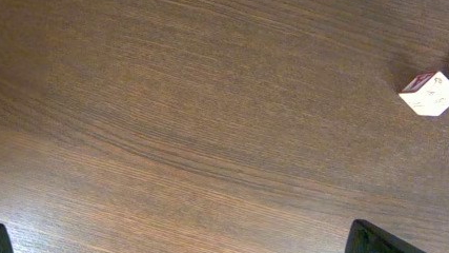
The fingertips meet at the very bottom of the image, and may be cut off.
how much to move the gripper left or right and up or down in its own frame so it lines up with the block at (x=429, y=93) 0.230 metres to the right; 0.044 metres down.
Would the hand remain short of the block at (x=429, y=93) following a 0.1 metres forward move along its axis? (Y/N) Y.
